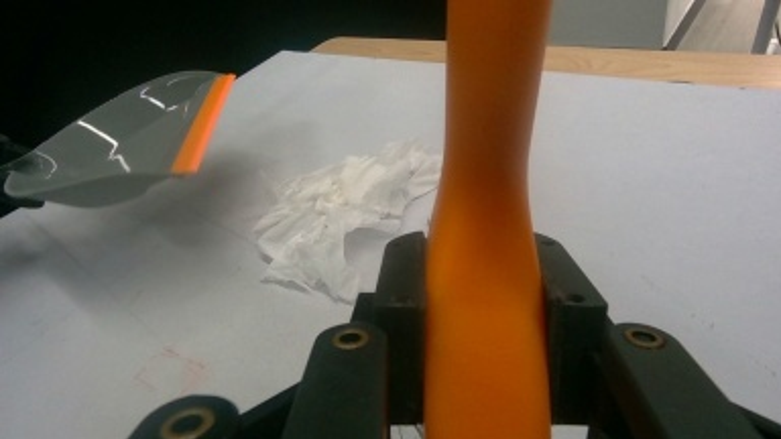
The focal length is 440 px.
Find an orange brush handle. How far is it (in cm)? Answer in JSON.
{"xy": [487, 360], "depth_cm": 7.3}
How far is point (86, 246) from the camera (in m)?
0.393
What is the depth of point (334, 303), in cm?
28.2
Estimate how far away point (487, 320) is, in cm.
7.8
